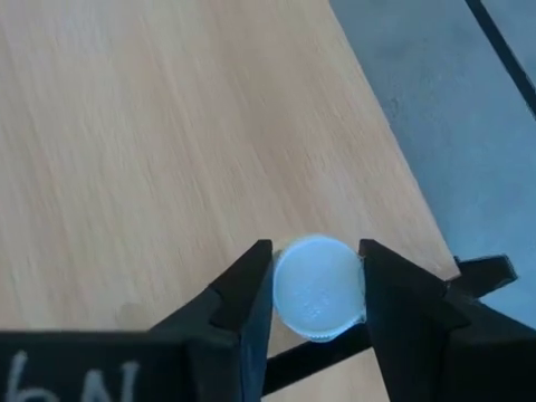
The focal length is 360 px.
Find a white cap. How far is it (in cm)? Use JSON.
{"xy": [318, 283], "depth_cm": 9.4}
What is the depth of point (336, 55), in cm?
20.0
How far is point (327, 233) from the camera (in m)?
0.174
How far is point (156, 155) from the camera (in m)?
0.173
